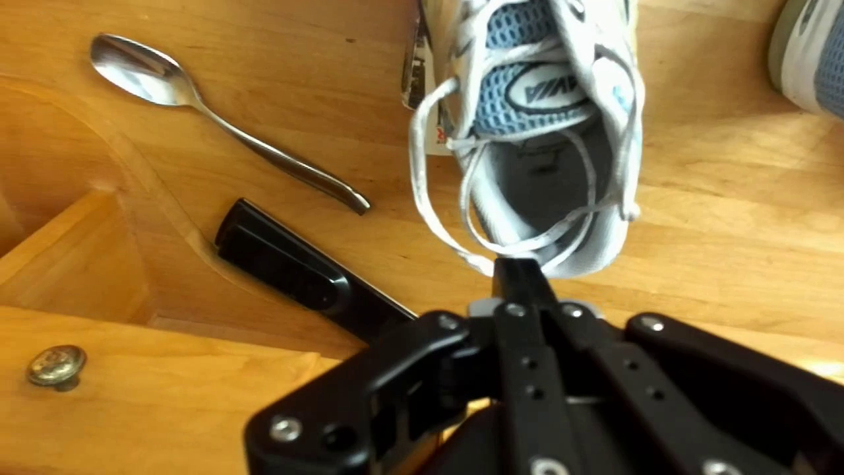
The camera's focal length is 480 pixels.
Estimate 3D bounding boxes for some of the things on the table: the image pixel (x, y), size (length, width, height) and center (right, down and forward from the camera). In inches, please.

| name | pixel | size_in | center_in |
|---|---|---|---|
| metal spoon | [143, 71] | [8.0, 1.3, 0.8] | [-5.1, -2.9, 13.7] |

